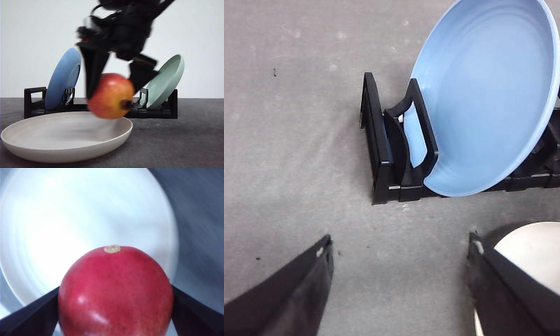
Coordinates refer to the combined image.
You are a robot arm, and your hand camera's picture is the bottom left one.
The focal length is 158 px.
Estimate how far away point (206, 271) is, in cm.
17.2
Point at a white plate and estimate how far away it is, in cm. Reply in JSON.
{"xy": [52, 224], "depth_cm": 19.7}
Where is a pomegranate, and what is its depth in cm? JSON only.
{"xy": [115, 290], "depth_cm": 8.0}
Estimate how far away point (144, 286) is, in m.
0.084
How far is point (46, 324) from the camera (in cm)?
8.7
